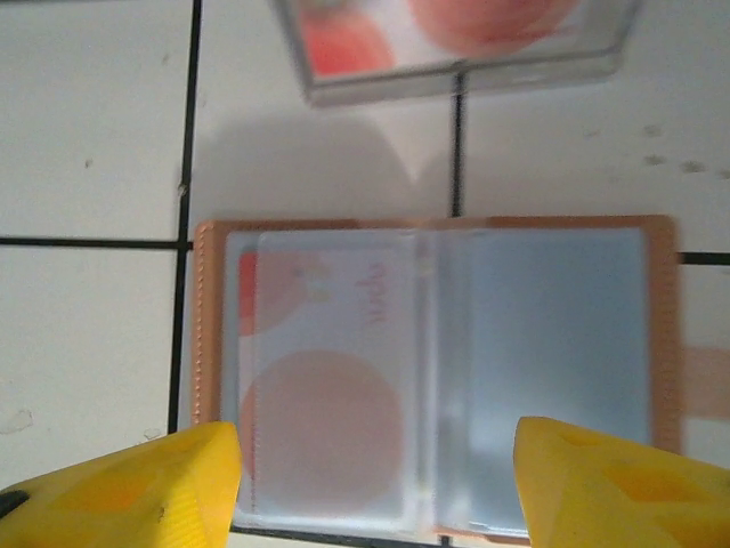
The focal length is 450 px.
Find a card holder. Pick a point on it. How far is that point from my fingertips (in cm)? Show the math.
Where the fingertips would meet: at (374, 445), depth ≈ 9.3 cm
Card holder: at (389, 348), depth ≈ 14.5 cm
Ahead = object depth - fingertip depth = 14.5 - 9.3 = 5.2 cm
Right of the fingertips ≈ 0.6 cm
Down from the fingertips ≈ -1.2 cm
Distance = sqrt(ahead^2 + right^2 + down^2) = sqrt(5.2^2 + 0.6^2 + (-1.2)^2) = 5.4 cm
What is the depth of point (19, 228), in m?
0.177
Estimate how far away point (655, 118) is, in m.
0.146
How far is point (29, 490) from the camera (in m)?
0.066
